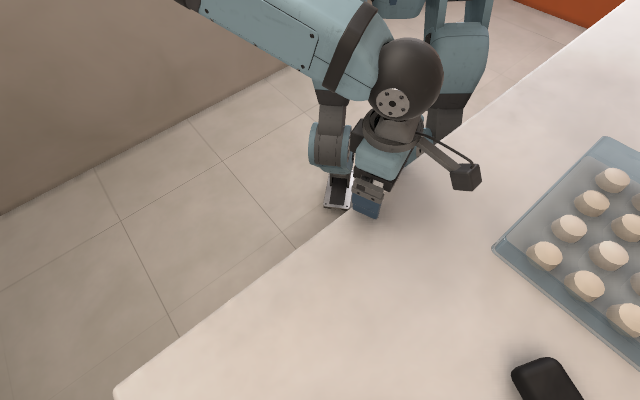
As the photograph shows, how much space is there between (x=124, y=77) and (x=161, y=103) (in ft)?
0.711

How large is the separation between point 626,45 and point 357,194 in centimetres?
69.9

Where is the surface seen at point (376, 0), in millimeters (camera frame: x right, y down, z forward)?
(142, -500, 760)

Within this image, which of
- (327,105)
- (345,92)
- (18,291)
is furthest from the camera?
(18,291)

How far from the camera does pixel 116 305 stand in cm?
122.0

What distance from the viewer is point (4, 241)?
1407 mm

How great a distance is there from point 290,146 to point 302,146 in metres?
0.065

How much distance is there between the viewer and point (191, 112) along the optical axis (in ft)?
5.838

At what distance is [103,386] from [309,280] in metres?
1.150

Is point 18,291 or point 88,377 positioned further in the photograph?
point 18,291

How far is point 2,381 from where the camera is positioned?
3.591 feet

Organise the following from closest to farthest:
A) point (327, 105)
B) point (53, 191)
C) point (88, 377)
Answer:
point (327, 105), point (88, 377), point (53, 191)

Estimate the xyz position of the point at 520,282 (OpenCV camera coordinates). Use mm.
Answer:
(252, 104, 381)

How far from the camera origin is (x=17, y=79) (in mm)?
1200

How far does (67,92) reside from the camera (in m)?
1.332

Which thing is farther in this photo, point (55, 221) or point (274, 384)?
point (55, 221)

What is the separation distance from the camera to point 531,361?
32.3 centimetres

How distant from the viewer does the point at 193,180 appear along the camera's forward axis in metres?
1.541

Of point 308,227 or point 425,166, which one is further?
point 308,227

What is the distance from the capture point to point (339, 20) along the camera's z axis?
0.263 meters

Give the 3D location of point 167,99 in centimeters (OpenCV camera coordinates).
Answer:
(-82.4, -54.3, 163.8)

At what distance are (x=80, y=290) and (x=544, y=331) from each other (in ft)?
5.147

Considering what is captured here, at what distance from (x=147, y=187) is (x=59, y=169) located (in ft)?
1.451
